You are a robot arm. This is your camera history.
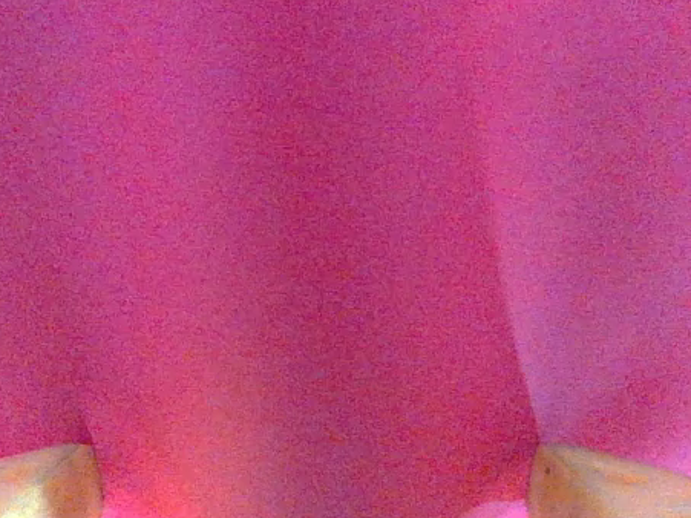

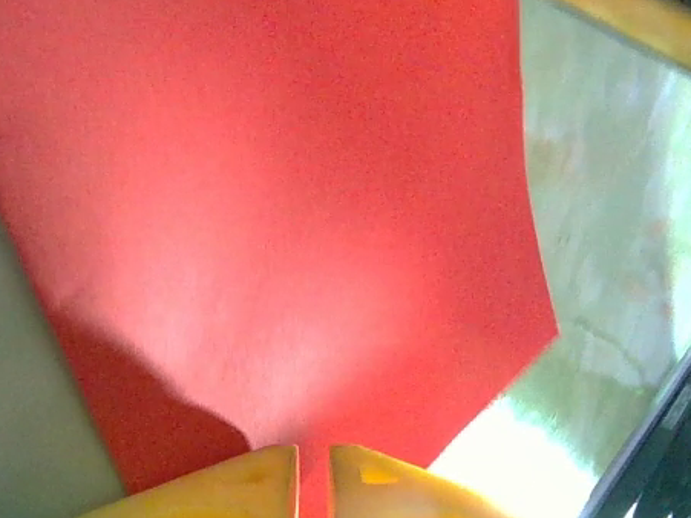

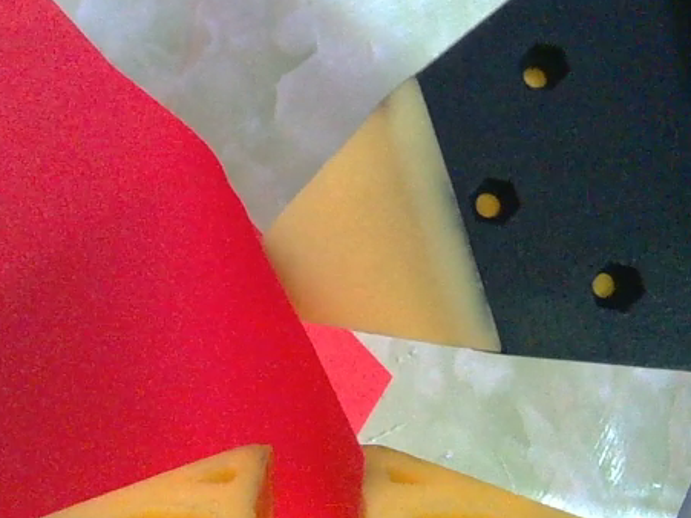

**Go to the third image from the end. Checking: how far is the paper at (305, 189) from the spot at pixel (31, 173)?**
about 0.034 meters

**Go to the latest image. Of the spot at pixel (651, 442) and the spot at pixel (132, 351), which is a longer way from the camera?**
the spot at pixel (651, 442)

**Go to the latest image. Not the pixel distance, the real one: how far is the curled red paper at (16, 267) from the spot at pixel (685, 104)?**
about 0.113 meters

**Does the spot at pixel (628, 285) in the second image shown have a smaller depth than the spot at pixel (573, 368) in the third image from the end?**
no

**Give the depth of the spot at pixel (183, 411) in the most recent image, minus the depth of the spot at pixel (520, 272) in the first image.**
0.048 meters

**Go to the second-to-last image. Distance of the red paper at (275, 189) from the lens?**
about 0.080 meters

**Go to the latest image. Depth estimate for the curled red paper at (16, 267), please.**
about 0.113 meters

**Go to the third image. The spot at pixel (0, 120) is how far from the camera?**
about 0.115 meters

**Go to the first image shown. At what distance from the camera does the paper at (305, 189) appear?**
about 0.075 meters

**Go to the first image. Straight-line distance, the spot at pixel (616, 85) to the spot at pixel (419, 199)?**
about 0.027 meters

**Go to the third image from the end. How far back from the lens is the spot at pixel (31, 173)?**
about 0.072 meters

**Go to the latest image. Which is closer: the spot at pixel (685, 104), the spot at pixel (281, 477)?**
the spot at pixel (685, 104)

